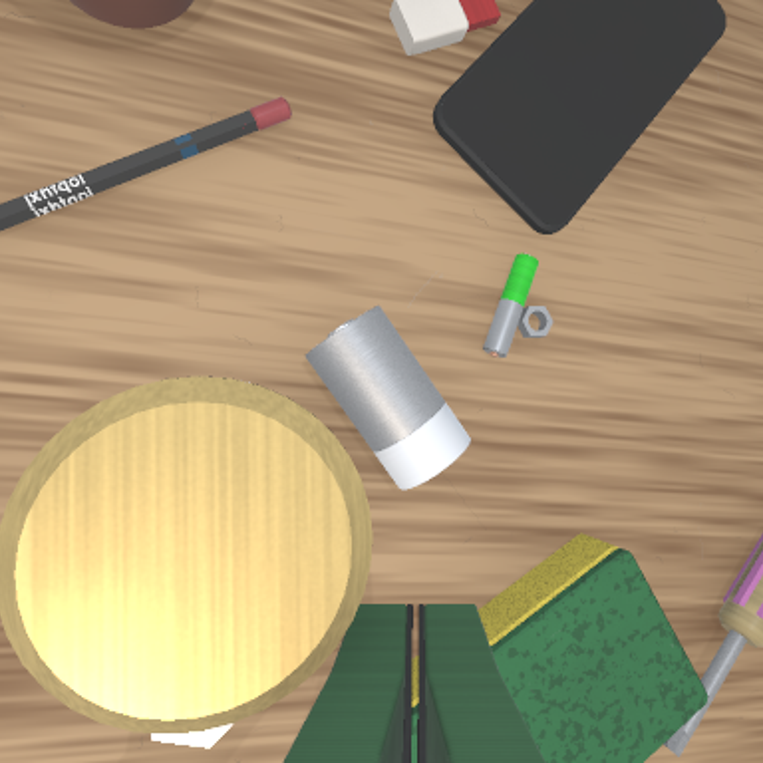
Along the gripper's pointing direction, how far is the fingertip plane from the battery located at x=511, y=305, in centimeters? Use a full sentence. In the gripper's forward direction, the gap from the tips to the battery located at x=511, y=305 measures 14.3 cm.
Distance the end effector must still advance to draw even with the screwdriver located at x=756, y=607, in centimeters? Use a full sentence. The fingertips would draw even with the screwdriver located at x=756, y=607 after a forward move of 12.5 cm.
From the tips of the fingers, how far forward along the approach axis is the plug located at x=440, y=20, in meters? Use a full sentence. Looking down the gripper's axis, the fingertips are behind the plug located at x=440, y=20 by 0.169 m.
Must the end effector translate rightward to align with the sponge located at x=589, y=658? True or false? true
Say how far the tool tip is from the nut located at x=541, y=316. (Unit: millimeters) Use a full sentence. The separation between the fingertips and the nut located at x=541, y=316 measures 168 mm.
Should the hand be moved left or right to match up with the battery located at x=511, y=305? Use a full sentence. Horizontally, the battery located at x=511, y=305 is offset from the gripper to the right.
